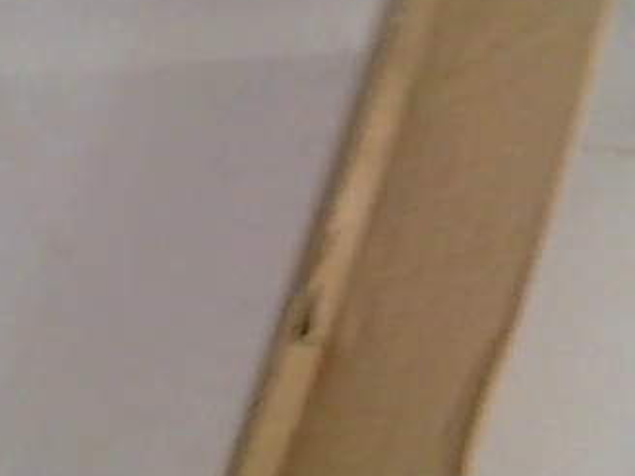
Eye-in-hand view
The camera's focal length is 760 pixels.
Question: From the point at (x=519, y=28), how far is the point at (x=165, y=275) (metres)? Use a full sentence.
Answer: The straight-line distance between the point at (x=519, y=28) and the point at (x=165, y=275) is 0.211 metres.

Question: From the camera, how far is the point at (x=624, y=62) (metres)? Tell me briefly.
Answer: The depth at the point at (x=624, y=62) is 0.349 metres.

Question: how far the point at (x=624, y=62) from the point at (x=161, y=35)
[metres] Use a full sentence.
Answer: The point at (x=161, y=35) lies at a distance from the point at (x=624, y=62) of about 0.215 metres.

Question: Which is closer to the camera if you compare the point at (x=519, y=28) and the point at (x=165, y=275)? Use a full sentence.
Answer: Comparing how far the point at (x=519, y=28) and the point at (x=165, y=275) are from the camera, the nearer is the point at (x=519, y=28).

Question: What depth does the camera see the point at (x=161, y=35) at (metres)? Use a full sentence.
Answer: As far as I can tell, the point at (x=161, y=35) is 0.373 metres from the camera.

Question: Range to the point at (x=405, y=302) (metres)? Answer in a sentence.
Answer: The distance from the camera to the point at (x=405, y=302) comes out to 0.176 metres.

